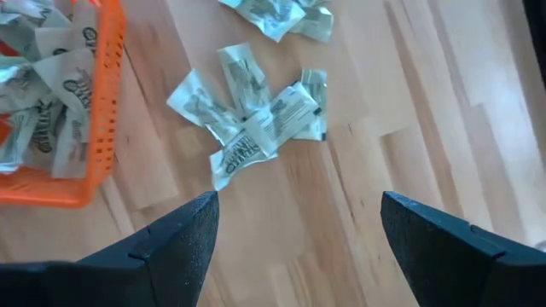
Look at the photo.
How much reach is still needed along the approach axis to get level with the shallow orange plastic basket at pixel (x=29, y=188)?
5.7 cm
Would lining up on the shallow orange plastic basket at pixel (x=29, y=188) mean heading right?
No
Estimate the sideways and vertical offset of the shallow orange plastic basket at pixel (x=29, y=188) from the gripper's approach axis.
Left by 16.6 cm, down by 2.4 cm
